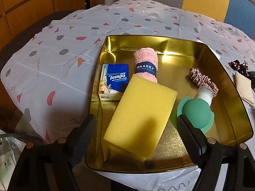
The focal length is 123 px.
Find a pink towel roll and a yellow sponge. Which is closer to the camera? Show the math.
Pink towel roll: pixel (146, 66), depth ~ 22.1 cm
Yellow sponge: pixel (141, 112), depth ~ 15.9 cm
Comparison: 15.9 < 22.1
Closer to the camera: yellow sponge
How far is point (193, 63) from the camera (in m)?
0.317
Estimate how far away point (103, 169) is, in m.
0.141
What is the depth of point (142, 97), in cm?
16.5
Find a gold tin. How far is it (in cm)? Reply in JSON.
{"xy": [237, 108], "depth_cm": 18.5}
